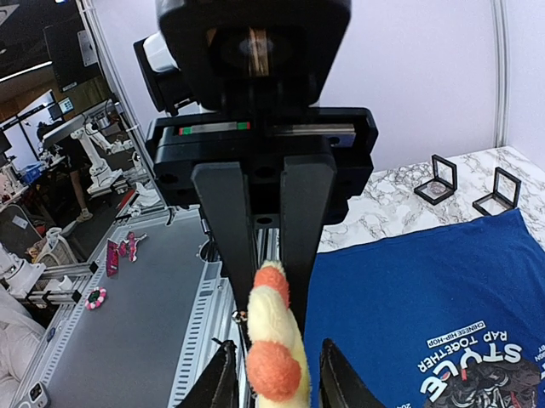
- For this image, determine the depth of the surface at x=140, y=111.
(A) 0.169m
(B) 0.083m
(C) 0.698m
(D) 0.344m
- C
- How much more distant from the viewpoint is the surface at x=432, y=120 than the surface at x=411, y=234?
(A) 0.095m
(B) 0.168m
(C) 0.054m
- B
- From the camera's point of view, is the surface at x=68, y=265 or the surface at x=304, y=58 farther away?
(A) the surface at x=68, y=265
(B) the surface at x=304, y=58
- A
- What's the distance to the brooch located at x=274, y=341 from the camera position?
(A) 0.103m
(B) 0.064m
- B
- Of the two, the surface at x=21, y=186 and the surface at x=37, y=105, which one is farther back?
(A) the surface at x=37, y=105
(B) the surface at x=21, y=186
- A
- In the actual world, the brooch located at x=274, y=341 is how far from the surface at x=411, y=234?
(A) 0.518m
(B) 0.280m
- A
